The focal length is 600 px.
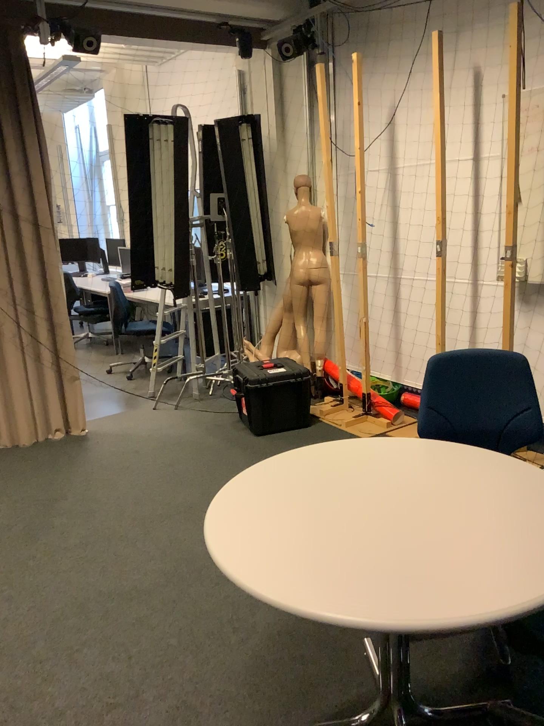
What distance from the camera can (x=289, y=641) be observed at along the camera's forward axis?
6.98ft

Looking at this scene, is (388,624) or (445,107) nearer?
(388,624)

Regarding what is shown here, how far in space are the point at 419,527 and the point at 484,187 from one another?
2.74 m

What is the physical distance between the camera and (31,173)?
4016 millimetres

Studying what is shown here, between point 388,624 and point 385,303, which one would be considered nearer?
point 388,624

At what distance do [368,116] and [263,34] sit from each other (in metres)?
0.99

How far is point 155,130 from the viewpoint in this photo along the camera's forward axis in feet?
14.7

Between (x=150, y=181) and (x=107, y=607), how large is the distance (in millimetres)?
3213

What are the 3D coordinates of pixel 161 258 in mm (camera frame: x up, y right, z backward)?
(772, -871, -4797)

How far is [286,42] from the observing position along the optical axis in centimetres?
434

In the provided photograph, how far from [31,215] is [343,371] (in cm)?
247

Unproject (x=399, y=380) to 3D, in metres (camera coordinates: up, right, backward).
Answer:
(-0.18, 0.95, -4.45)

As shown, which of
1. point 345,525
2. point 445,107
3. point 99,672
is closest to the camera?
point 345,525

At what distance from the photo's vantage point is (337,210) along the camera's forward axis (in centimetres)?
405

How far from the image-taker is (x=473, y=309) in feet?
12.6

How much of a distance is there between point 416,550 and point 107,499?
2324 millimetres

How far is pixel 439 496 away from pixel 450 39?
3.12 m

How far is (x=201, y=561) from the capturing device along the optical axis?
8.68 ft

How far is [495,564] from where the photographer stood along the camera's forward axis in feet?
4.23

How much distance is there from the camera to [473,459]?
1.83 meters

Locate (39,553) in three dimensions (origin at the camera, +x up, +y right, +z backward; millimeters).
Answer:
(-924, -1080, -2812)

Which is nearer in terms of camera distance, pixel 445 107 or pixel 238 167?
pixel 445 107

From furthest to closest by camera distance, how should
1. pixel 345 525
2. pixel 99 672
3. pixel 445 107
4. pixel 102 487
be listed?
1. pixel 445 107
2. pixel 102 487
3. pixel 99 672
4. pixel 345 525
